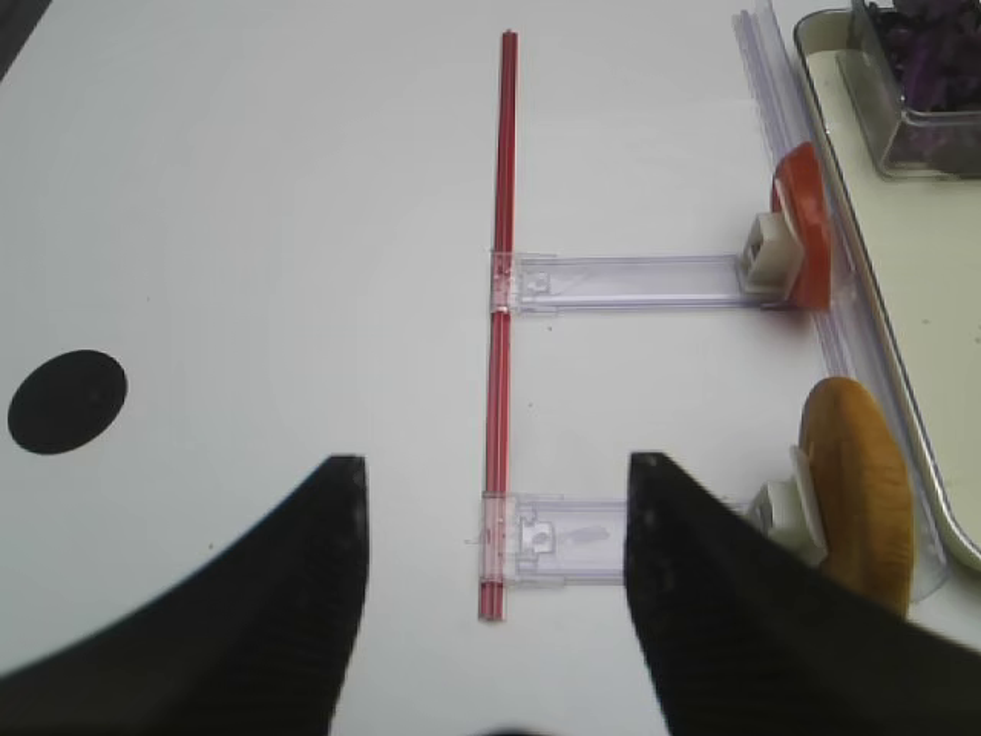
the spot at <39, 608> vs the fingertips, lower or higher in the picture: lower
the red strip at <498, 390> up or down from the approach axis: down
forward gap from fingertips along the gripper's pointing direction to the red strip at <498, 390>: 23.5 centimeters
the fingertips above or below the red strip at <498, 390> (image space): below
